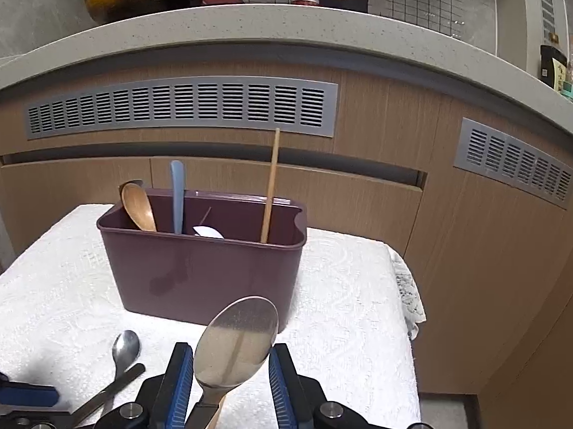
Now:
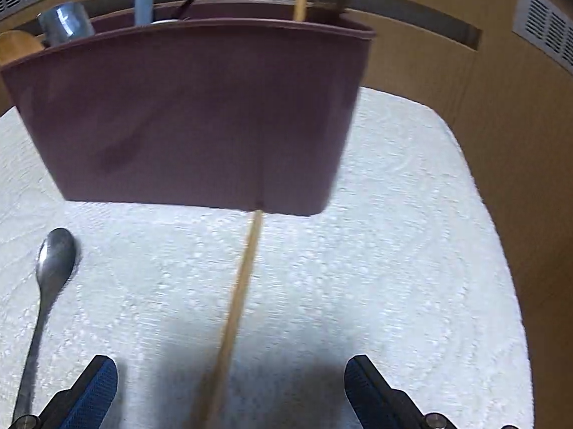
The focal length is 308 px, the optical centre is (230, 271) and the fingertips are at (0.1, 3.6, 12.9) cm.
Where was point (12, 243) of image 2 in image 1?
[90, 331]
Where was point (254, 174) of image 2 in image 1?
[241, 310]
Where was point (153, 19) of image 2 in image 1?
[184, 214]
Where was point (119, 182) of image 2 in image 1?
[165, 307]
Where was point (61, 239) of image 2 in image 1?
[130, 336]
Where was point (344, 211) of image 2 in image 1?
[294, 332]
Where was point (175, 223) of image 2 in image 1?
[196, 334]
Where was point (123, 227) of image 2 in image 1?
[166, 334]
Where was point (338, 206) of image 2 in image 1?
[291, 328]
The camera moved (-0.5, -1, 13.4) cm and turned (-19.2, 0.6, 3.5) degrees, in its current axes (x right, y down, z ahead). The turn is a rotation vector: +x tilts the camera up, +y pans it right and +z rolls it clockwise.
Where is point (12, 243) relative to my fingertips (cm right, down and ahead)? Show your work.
In image 1: (90, 331)
Lens distortion: too large to triangulate
Depth ≈ 16.6 cm
Right of the camera ≈ -14.5 cm
Down from the camera ≈ -1.8 cm
Offset = (right, down, depth) − fingertips = (-14.5, -1.8, 16.6) − (0.1, 3.6, 12.9) = (-14.6, -5.4, 3.7) cm
Between the fingers? no
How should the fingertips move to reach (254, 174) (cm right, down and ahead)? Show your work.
In image 1: (241, 310)
Lens distortion: too large to triangulate
Depth ≈ 14.7 cm
Right of the camera ≈ 1.2 cm
Down from the camera ≈ -4.8 cm
Offset = (right, down, depth) − fingertips = (1.2, -4.8, 14.7) − (0.1, 3.6, 12.9) = (1.1, -8.4, 1.8) cm
Between the fingers? no
